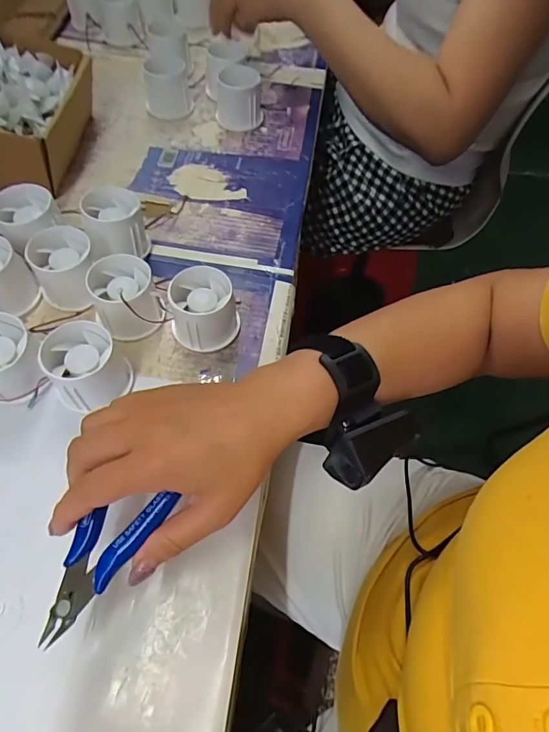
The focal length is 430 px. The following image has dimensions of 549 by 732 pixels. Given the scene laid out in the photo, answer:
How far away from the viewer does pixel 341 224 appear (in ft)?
2.378

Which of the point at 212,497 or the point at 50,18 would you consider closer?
the point at 212,497

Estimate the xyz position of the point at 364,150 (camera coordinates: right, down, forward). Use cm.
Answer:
(14.5, -34.8, 69.4)

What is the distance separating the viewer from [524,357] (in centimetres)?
30.5

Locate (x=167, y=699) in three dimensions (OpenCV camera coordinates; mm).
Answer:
(-63, 198, 255)

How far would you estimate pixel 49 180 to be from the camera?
42.6 centimetres

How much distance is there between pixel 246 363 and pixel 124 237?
6.22 inches

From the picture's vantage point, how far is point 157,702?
0.833ft

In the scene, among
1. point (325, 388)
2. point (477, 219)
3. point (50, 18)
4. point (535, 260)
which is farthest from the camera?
point (535, 260)

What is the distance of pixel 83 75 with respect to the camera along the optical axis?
47.0cm

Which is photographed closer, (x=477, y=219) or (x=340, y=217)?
(x=340, y=217)

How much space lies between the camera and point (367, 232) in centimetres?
72.8

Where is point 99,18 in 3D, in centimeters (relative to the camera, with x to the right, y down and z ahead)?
(-24.2, -48.1, 59.4)

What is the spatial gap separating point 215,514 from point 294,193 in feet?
1.216

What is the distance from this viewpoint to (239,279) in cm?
41.3

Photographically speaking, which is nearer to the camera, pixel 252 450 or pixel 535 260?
pixel 252 450

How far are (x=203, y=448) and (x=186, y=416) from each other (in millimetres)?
20

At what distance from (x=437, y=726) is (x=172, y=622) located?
160 millimetres

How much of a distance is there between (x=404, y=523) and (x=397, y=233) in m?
0.505

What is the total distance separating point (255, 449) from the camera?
0.246 metres

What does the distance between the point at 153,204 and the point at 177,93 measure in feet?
0.525

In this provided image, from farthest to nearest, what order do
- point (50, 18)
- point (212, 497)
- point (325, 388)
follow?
point (50, 18), point (325, 388), point (212, 497)

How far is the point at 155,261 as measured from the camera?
1.365 feet
